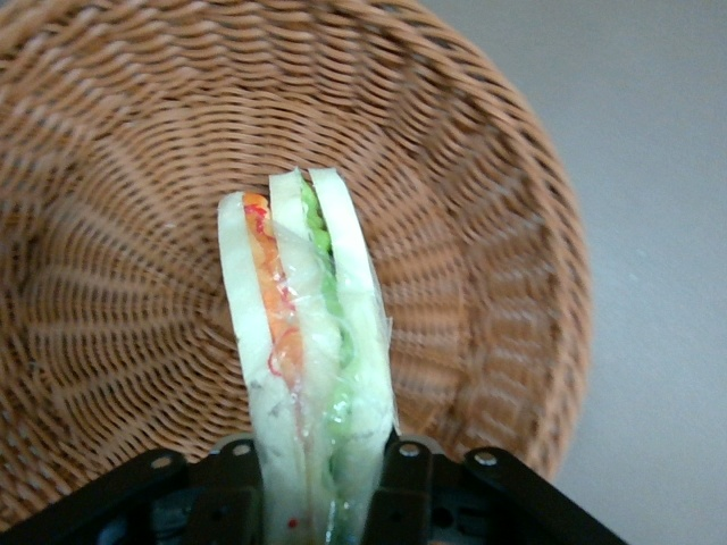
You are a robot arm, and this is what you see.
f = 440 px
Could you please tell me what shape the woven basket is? The basket is round.
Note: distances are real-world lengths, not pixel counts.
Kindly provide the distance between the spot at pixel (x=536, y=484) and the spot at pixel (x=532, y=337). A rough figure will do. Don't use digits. Ten centimetres
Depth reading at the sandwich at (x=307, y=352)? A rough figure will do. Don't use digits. Thirteen centimetres
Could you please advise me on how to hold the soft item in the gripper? Gently, without squeezing it.
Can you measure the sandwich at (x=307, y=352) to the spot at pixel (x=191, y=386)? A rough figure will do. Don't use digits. Eleven centimetres
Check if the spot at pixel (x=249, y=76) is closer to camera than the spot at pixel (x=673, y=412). Yep
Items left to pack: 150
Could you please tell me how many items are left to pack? 150 items
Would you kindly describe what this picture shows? A black gripper is at a wrapped sandwich with orange and green fillings, above a brown woven basket on a plain grey surface.
